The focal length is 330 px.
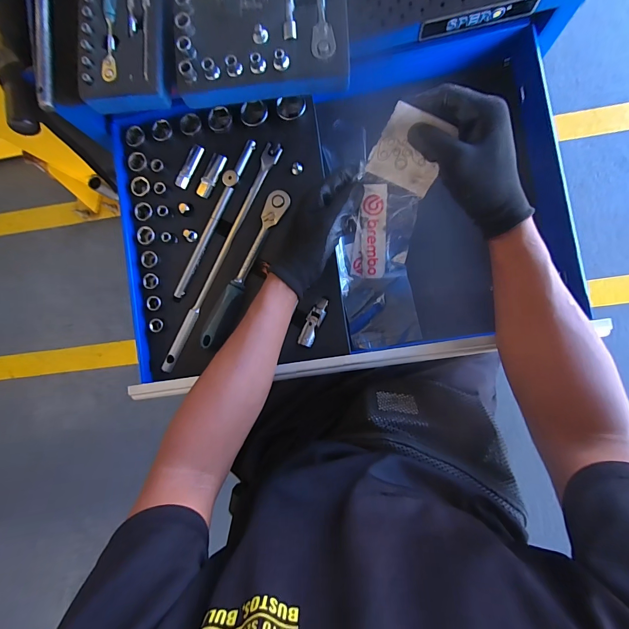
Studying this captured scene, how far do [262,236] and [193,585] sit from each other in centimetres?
38.4

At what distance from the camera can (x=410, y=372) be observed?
0.468 meters

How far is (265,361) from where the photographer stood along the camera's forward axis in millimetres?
394

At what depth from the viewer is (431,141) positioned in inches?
12.55

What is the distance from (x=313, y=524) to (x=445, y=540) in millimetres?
106

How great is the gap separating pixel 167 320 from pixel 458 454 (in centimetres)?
42.1

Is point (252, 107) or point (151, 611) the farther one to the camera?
point (252, 107)

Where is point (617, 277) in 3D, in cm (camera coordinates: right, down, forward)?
(109.5, -13.5, 118.8)

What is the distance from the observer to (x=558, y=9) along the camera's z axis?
1.271 ft

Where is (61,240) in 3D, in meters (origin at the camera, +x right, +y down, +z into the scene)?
(-1.146, -0.336, 1.487)

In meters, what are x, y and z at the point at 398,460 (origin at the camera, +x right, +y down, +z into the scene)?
(0.089, 0.154, 0.347)

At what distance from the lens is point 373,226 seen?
16.80 inches

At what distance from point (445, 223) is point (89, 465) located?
6.822 feet

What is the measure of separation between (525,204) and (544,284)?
8.2cm

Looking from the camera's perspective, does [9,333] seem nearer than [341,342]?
No

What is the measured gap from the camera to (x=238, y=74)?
363 mm

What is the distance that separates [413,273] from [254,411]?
11.27 inches

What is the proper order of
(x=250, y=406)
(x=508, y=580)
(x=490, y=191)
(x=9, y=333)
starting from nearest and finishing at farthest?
1. (x=508, y=580)
2. (x=490, y=191)
3. (x=250, y=406)
4. (x=9, y=333)

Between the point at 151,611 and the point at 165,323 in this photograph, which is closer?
the point at 151,611

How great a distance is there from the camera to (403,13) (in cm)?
37.4

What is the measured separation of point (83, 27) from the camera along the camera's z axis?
14.73 inches

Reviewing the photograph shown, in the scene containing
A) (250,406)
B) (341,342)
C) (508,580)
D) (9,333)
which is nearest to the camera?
(508,580)

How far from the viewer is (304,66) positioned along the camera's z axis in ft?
1.170
